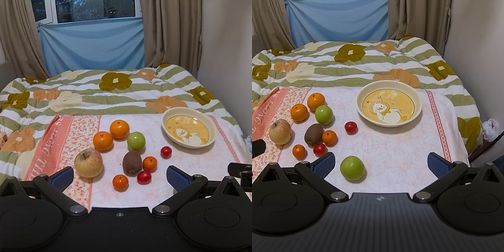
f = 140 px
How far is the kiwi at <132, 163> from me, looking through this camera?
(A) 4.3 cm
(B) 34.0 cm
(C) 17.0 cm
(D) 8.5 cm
B
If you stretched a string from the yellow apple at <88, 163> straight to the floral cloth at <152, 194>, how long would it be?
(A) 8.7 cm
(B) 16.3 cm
B
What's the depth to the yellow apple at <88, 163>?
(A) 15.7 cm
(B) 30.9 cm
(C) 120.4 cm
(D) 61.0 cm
B
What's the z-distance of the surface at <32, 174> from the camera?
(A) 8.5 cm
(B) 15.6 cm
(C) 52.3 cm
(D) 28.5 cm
D
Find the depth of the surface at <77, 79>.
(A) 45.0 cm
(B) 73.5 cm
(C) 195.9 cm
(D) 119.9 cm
D
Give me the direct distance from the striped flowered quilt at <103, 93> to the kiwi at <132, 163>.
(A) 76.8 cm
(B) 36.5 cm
A
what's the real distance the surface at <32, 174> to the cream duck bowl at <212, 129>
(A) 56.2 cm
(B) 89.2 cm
A
